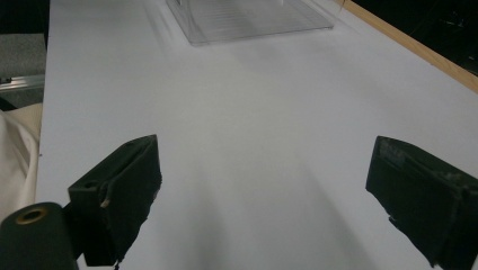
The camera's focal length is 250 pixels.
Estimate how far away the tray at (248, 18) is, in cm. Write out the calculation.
Actual size ≈ 25.4 cm
Edges: (178, 23), (330, 23)
Size in the image = 330 - 178 = 152 px
Depth = focal length · actual size / size in the image = 250 · 25.4 / 152 = 41.8 cm
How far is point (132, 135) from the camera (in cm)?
22.6
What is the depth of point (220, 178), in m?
0.204
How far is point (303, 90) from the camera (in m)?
0.290
